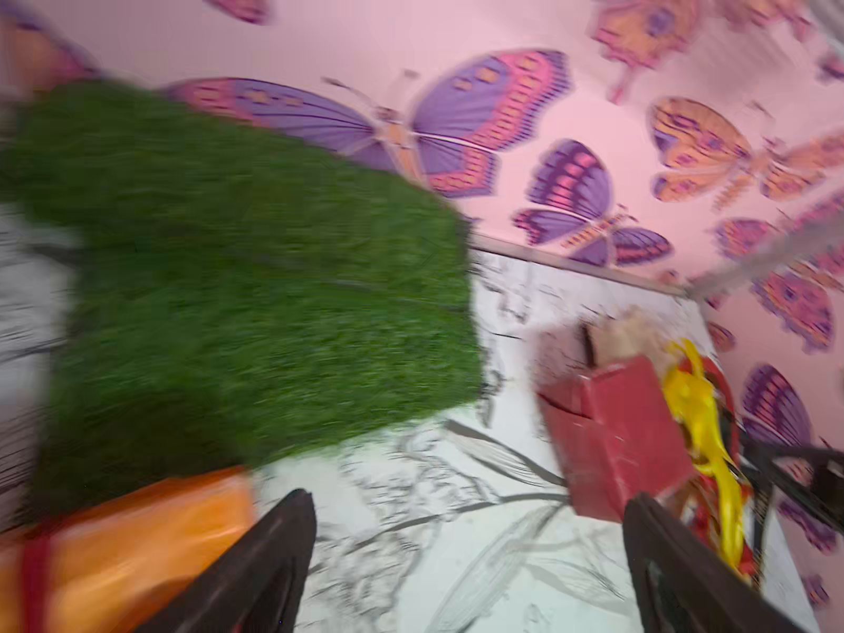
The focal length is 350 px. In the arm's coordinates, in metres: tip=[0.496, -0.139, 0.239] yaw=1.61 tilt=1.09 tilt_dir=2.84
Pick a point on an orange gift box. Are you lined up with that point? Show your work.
Orange gift box: pixel (125, 555)
Where the gripper would land if it went straight down: (309, 522)
Offset right in the picture ≈ -0.089 m
Offset up in the picture ≈ -0.014 m
Picture right, in the arm's axes = (cos(yaw), sin(yaw)) = (cos(1.61), sin(1.61)) = (-0.039, 0.999)
Picture up, in the arm's axes = (-sin(yaw), cos(yaw)) = (-0.999, -0.039)
Move = offset right * picture right + offset up * picture up = -0.089 * (-0.039, 0.999) + (-0.014) * (-0.999, -0.039) = (0.017, -0.088) m
New position = tip + move = (0.496, -0.139) + (0.017, -0.088) = (0.513, -0.227) m
Distance to move = sqrt(0.017^2 + (-0.088)^2) = 0.090 m
Lined up (within 0.02 m)? 0.090 >= 0.02, so no
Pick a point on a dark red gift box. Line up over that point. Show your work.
Dark red gift box: pixel (613, 429)
Where the gripper would land if it went straight down: (309, 522)
Offset right in the picture ≈ 0.260 m
Offset up in the picture ≈ 0.076 m
Picture right, in the arm's axes = (cos(yaw), sin(yaw)) = (cos(1.61), sin(1.61)) = (-0.039, 0.999)
Picture up, in the arm's axes = (-sin(yaw), cos(yaw)) = (-0.999, -0.039)
Move = offset right * picture right + offset up * picture up = 0.260 * (-0.039, 0.999) + 0.076 * (-0.999, -0.039) = (-0.086, 0.257) m
New position = tip + move = (0.496, -0.139) + (-0.086, 0.257) = (0.410, 0.118) m
Distance to move = sqrt((-0.086)^2 + 0.257^2) = 0.271 m
Lined up before moving (within 0.02 m)? 0.271 >= 0.02, so no
